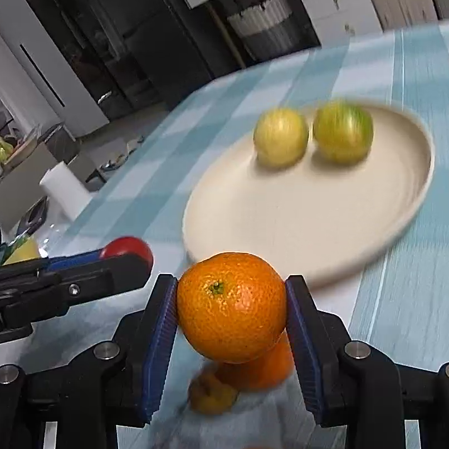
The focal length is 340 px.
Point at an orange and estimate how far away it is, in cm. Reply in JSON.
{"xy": [230, 296], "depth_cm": 10.6}
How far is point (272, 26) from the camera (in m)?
1.665
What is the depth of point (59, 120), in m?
3.236
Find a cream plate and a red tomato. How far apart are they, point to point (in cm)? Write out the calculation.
Cream plate: at (317, 220), depth ≈ 23.7 cm
Red tomato: at (125, 245), depth ≈ 17.4 cm
Difference across the image ≈ 11.7 cm
Depth difference = 23.7 − 17.4 = 6.3 cm
Distance = √(difference across the image² + depth difference²) = √(11.7² + 6.3²) = 13.3 cm
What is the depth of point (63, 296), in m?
0.144
